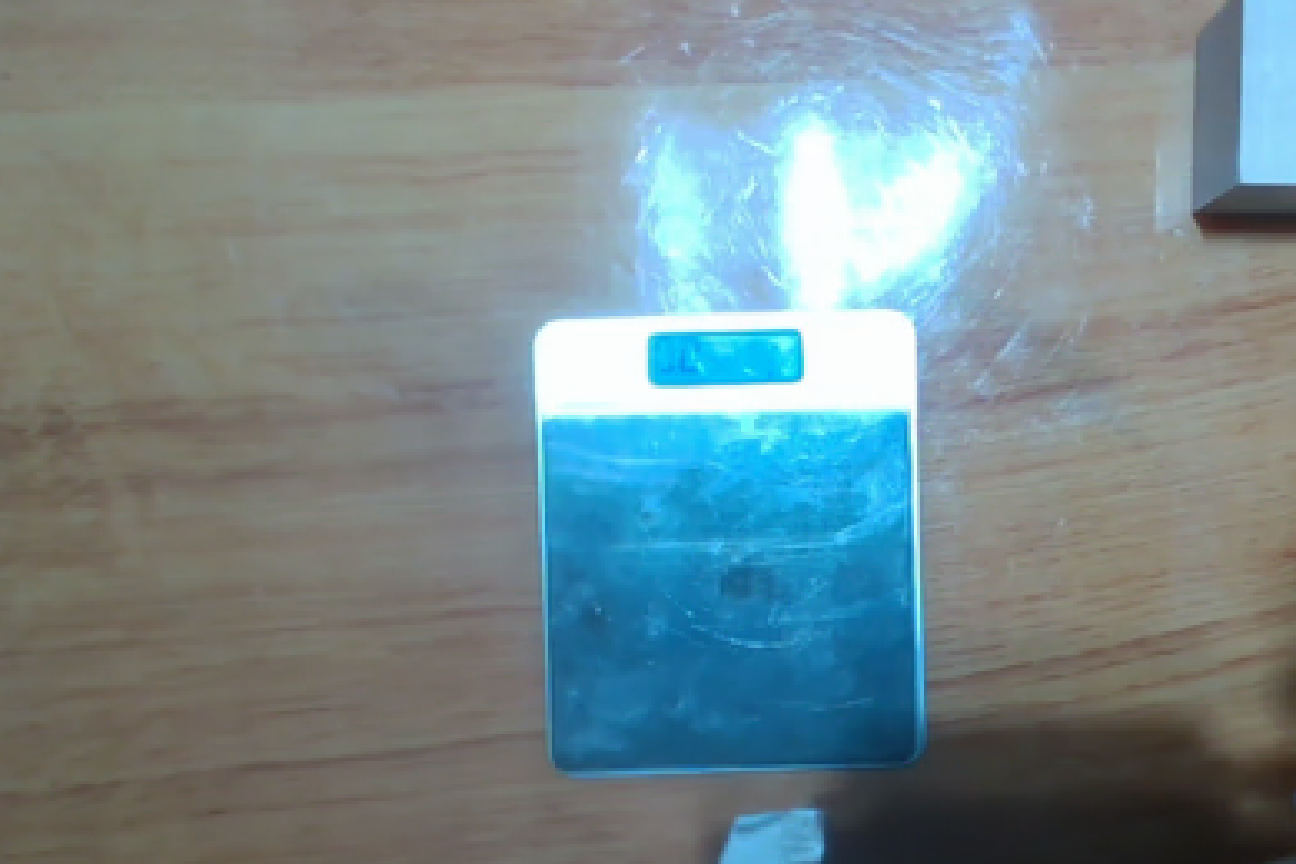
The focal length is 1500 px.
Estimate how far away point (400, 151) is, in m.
0.424
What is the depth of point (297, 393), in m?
0.425
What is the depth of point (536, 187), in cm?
42.4
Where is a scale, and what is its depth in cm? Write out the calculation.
Position in the image: (729, 420)
Endpoints: (724, 318), (737, 770)
Span in the image = √((737 − 724)² + (770 − 318)²) = 452 px
Physical span ≈ 12.5 cm
Depth = focal length × physical span ÷ span in the image = 1500 × 12.5 ÷ 452 = 41.5 cm
